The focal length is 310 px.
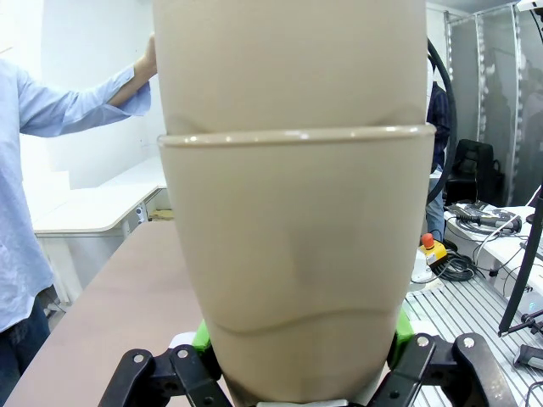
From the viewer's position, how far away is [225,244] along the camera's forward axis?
7.5 cm

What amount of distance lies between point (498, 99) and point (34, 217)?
3916 mm

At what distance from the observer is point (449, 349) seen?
0.309ft

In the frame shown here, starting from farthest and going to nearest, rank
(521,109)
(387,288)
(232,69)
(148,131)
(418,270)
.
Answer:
(148,131), (521,109), (418,270), (387,288), (232,69)

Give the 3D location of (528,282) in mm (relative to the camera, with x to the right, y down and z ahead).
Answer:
(684, 196, 600)

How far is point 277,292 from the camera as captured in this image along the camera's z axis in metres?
0.076

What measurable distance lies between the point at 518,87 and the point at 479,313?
2815mm

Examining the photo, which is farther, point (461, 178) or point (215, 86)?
point (461, 178)

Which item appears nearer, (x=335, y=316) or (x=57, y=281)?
(x=335, y=316)

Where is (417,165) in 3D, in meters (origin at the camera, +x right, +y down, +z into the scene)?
(0.036, -0.011, 0.069)

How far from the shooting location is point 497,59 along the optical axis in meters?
2.339

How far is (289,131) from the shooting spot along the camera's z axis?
63mm

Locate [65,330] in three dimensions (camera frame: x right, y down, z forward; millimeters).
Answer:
(-391, 229, 460)

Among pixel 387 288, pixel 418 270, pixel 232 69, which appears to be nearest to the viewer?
pixel 232 69

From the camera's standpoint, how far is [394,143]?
64mm

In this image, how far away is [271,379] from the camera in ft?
0.294

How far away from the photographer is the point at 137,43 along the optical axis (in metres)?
2.810

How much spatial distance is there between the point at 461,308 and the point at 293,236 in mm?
841

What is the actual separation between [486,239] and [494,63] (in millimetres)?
2847

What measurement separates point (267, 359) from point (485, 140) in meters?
3.714

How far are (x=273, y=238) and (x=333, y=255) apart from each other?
15mm

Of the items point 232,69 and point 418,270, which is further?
point 418,270

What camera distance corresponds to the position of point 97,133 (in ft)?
7.107
